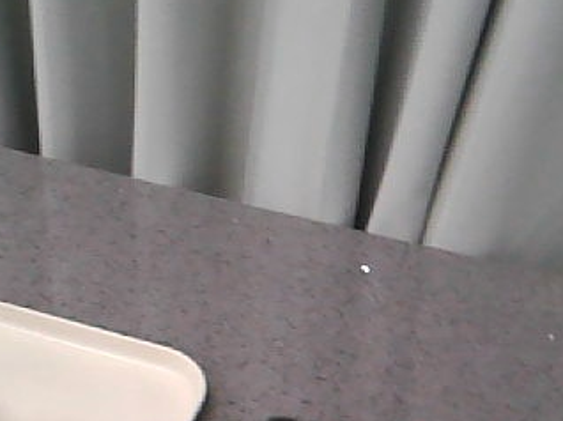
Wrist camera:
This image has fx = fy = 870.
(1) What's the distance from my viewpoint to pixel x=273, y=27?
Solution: approx. 63.7 centimetres
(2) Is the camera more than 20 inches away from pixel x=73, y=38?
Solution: yes
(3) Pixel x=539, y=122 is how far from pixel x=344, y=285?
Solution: approx. 17.4 centimetres
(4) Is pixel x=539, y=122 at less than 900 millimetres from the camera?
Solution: yes
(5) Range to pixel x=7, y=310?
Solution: approx. 52.3 centimetres
